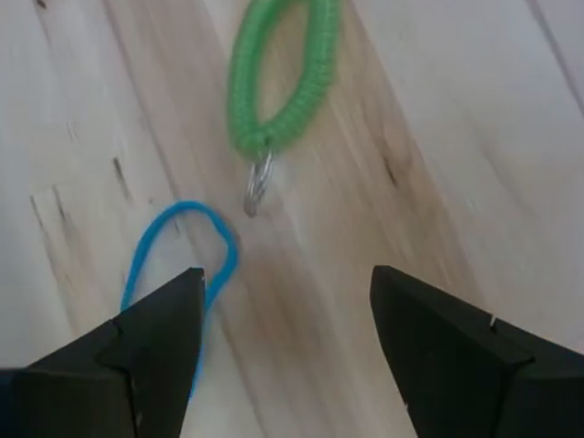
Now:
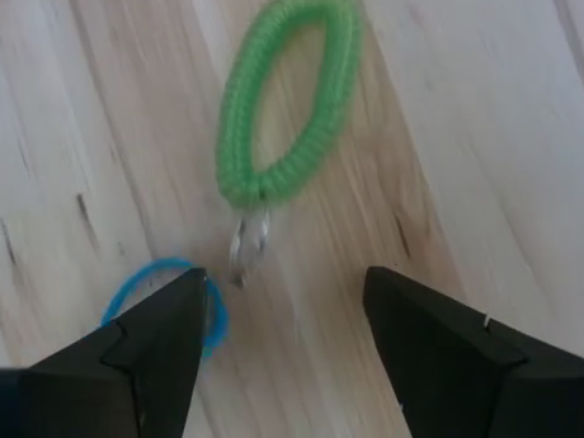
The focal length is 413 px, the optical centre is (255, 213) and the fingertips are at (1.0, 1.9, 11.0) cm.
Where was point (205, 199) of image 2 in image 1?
[221, 152]
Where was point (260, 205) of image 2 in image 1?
[266, 151]
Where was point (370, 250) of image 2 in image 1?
[360, 180]
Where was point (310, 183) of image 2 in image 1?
[306, 128]
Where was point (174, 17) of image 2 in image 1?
[190, 12]
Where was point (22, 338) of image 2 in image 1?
[74, 287]
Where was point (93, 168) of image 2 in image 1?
[126, 135]
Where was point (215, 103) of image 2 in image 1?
[223, 73]
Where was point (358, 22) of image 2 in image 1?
out of view
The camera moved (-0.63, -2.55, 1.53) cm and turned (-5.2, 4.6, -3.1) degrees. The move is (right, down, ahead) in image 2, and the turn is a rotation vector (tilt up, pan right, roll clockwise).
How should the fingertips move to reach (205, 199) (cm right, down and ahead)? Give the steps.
Match in image 1: (221, 152)
Lens distortion: small
Without the rotation = (221, 152) rotated by (5.2, -4.6, 3.1) degrees = (191, 110)
Disparity in y = 110 - 199 = -89 px
Pixels from centre = 110 - 213 = -103 px
Depth = (focal length · move down - pixels from centre · move ahead) / disparity = (413 · (-2.55) - (-103) · 1.53) / (-89) = (-1053.15 - (-157.59)) / (-89) = -895.56 / (-89) = 10.1 cm
Right of the camera = (x - centre x) · depth / focal length = (205 - 255) · 10.1 / 413 = -1.2 cm
Down from the camera = (y - centre y) · depth / focal length = (199 - 213) · 10.1 / 413 = -0.3 cm
Offset = (right, down, depth) - fingertips = (-1.2, -0.3, 10.1) - (1.0, 1.9, 11.0) = (-2.2, -2.2, -0.9) cm
Is that point where the fingertips would close? no
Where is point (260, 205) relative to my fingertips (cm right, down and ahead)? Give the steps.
Match in image 1: (266, 151)
Lens distortion: small
Without the rotation = (266, 151) rotated by (5.2, -4.6, 3.1) degrees = (237, 112)
Disparity in y = 112 - 205 = -93 px
Pixels from centre = 112 - 213 = -101 px
Depth = (focal length · move down - pixels from centre · move ahead) / disparity = (413 · (-2.55) - (-101) · 1.53) / (-93) = (-1053.15 - (-154.53)) / (-93) = -898.62 / (-93) = 9.7 cm
Right of the camera = (x - centre x) · depth / focal length = (260 - 255) · 9.7 / 413 = 0.1 cm
Down from the camera = (y - centre y) · depth / focal length = (205 - 213) · 9.7 / 413 = -0.2 cm
Offset = (right, down, depth) - fingertips = (0.1, -0.2, 9.7) - (1.0, 1.9, 11.0) = (-0.9, -2.1, -1.3) cm
Is that point where the fingertips would close? no
